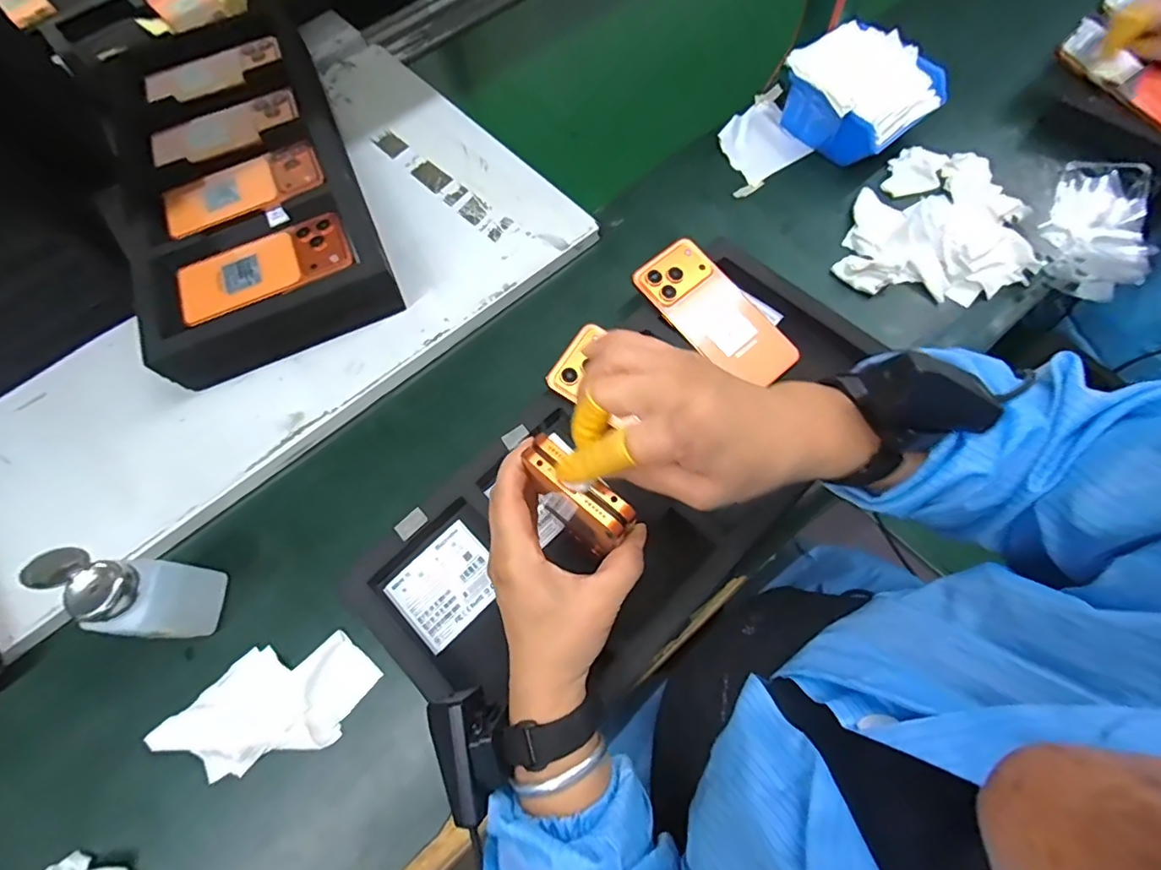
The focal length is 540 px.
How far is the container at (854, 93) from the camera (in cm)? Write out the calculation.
Opposite edges: (794, 137), (916, 45)
Physical size across the line of sight ≈ 17.0 cm
Size in the image = √((916 - 794)² + (137 - 45)²) = 153 px
Depth = focal length × physical size / size in the image = 540 × 17.0 / 153 = 60.0 cm
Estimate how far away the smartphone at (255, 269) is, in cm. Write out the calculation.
Opposite edges: (179, 301), (347, 237)
Physical size across the line of sight ≈ 17.0 cm
Size in the image = √((347 - 179)² + (301 - 237)²) = 180 px
Depth = focal length × physical size / size in the image = 540 × 17.0 / 180 = 51.0 cm
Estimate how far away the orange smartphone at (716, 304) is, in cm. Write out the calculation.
Opposite edges: (655, 256), (778, 379)
Physical size across the line of sight ≈ 16.5 cm
Size in the image = √((778 - 655)² + (379 - 256)²) = 174 px
Depth = focal length × physical size / size in the image = 540 × 16.5 / 174 = 51.2 cm
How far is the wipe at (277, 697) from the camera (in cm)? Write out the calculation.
Opposite edges: (208, 783), (365, 654)
Physical size across the line of sight ≈ 15.9 cm
Size in the image = √((365 - 208)² + (783 - 654)²) = 203 px
Depth = focal length × physical size / size in the image = 540 × 15.9 / 203 = 42.3 cm
